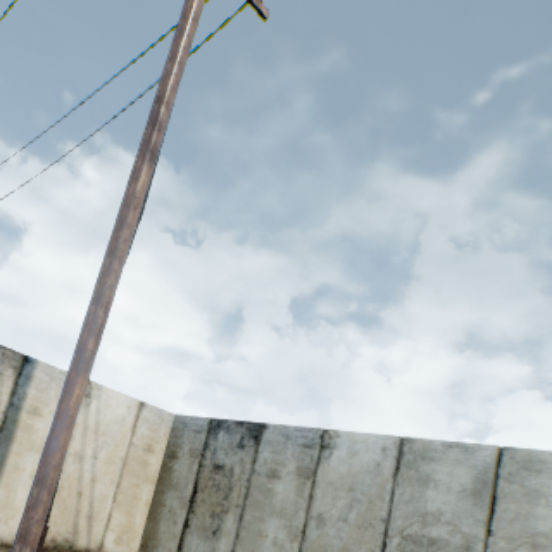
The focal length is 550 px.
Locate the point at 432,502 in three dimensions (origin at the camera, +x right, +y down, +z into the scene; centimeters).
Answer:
(191, 282, 675)

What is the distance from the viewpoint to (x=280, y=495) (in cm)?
805

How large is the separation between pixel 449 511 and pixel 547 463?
1187 millimetres

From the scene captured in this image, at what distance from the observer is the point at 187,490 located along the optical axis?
364 inches

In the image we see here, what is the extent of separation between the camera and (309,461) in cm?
806

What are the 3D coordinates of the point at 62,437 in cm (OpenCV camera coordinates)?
(-195, 148, 468)

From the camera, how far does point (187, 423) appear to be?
10.0 m

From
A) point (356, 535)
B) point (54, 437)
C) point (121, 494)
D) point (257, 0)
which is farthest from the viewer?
point (121, 494)

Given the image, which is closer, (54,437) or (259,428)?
(54,437)

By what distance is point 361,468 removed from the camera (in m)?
7.52

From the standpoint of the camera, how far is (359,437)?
778 cm

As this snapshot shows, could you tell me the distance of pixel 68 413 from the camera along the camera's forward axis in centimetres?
477

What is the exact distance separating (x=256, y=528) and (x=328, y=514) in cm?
129

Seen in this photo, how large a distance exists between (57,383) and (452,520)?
615 cm

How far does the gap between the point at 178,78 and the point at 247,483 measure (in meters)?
5.88

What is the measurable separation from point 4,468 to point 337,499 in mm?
5045

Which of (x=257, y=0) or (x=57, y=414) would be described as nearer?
(x=57, y=414)

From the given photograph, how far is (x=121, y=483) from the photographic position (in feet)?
30.2

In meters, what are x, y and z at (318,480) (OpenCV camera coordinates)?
(0.62, 3.00, 7.81)

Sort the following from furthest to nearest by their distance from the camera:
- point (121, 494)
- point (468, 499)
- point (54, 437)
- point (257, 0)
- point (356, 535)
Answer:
point (121, 494) > point (257, 0) > point (356, 535) > point (468, 499) > point (54, 437)

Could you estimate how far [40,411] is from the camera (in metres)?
8.24

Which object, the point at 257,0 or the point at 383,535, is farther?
the point at 257,0

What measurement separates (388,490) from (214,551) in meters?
3.13
